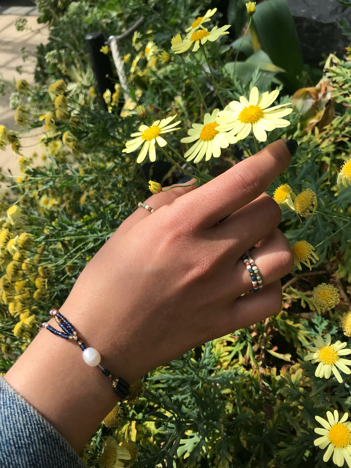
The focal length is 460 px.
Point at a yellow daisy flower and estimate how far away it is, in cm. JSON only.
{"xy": [254, 115], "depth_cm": 25.4}
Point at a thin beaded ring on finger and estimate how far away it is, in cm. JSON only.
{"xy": [253, 272], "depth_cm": 25.0}
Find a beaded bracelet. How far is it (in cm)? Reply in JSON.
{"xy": [86, 352], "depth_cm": 24.1}
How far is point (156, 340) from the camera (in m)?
0.258
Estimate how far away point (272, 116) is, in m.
0.254
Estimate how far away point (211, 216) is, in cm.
25.0
